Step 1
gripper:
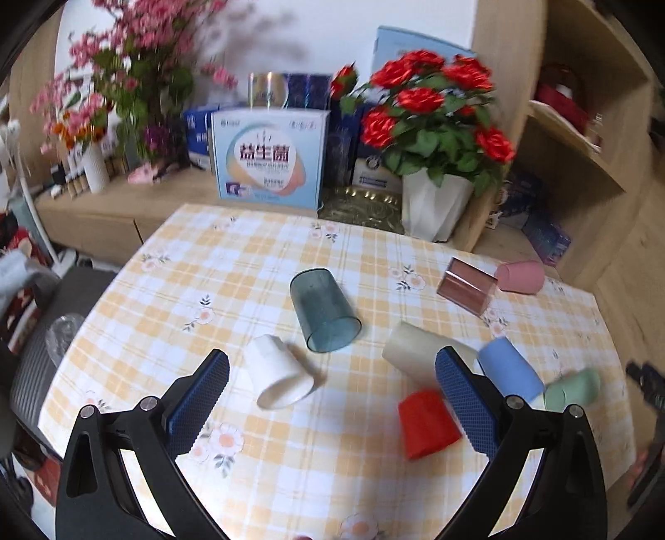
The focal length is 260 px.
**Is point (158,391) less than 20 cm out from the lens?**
no

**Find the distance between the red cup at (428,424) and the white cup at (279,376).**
15.3 cm

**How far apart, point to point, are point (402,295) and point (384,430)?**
21.8 cm

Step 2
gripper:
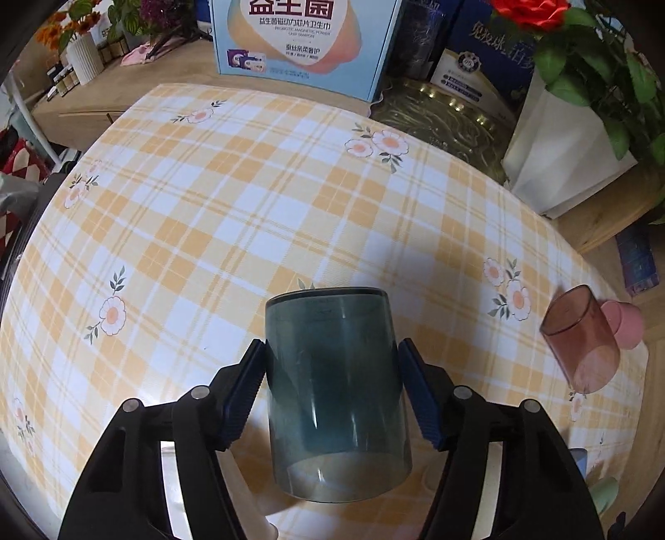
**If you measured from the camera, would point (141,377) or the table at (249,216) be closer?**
point (141,377)

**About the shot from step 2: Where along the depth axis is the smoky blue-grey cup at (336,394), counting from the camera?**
8.3 cm

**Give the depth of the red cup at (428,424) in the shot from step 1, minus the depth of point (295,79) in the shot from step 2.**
-8.2 cm

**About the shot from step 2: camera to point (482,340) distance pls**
17.2 cm

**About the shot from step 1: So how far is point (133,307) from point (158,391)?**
15.7 cm

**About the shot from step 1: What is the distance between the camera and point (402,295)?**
40.1 cm

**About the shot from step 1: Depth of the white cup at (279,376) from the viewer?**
22.2 cm

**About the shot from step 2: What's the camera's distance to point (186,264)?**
16.1 cm

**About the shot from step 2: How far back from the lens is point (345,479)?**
7.0 cm

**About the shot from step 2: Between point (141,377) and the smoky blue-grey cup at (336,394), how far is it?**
14.2 cm

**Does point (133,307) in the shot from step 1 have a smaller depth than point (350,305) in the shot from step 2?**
no

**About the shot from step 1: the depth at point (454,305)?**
39.6 cm

